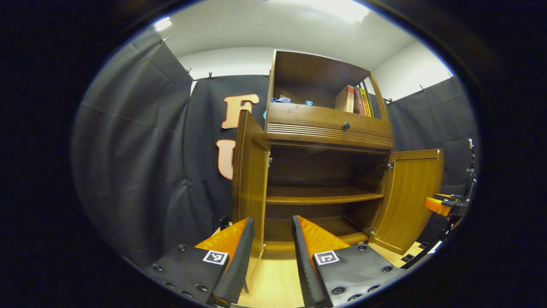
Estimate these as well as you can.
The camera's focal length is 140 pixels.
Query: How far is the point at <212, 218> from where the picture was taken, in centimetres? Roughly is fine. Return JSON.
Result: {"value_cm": 99}
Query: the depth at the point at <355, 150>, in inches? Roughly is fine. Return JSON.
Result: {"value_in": 19}
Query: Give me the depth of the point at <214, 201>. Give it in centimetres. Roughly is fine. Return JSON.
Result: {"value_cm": 100}
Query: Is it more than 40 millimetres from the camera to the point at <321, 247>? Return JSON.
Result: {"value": true}
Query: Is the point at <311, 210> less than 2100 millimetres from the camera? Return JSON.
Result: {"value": true}
